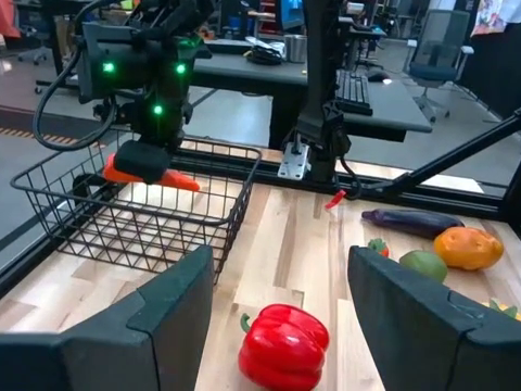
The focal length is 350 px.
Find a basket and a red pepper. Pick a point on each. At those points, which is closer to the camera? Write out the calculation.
Basket: pixel (135, 242), depth ≈ 53.6 cm
Red pepper: pixel (287, 338), depth ≈ 32.5 cm
Depths: 32.5 < 53.6
Answer: red pepper
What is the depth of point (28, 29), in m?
4.968
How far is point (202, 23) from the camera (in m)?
0.389
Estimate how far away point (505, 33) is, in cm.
426.9
